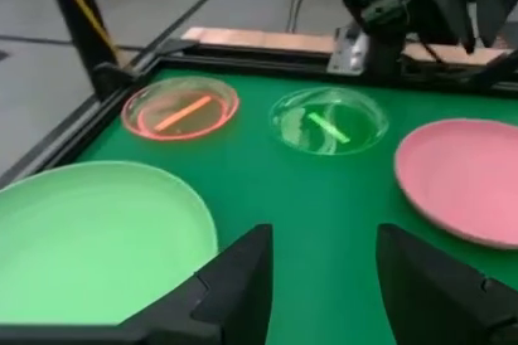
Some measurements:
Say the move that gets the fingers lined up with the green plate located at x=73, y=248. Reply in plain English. The offset is 0.211 m left and 0.136 m down.
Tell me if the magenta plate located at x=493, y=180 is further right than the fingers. yes
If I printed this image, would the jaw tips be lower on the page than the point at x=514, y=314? No.
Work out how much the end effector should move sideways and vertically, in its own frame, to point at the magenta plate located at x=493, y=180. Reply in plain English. To center the magenta plate located at x=493, y=180 on the tool axis, the gripper moves 0.215 m right and 0.100 m down.
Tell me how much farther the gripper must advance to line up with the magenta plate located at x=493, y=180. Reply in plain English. 0.324 m forward.
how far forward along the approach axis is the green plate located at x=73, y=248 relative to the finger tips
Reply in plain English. The green plate located at x=73, y=248 is 0.236 m ahead.
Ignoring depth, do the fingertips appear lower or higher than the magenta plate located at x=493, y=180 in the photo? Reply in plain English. The fingertips are lower in the photo.
